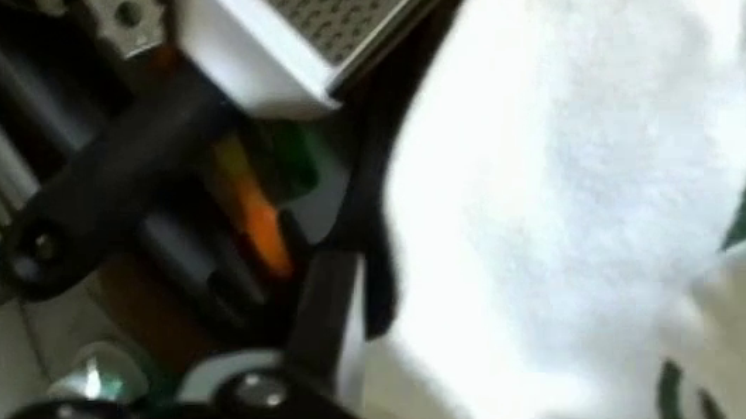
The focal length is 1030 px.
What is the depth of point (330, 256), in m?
0.15
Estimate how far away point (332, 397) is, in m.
0.12
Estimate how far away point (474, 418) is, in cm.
22.4
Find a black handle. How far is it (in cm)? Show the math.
Location: (78, 217)
Endpoints: (9, 288), (214, 84)
Apparent size = √((214 - 9)² + (288 - 84)²) = 289 px
True size ≈ 9.0 cm
Depth = focal length × true size / apparent size = 1030 × 9.0 / 289 = 32.1 cm
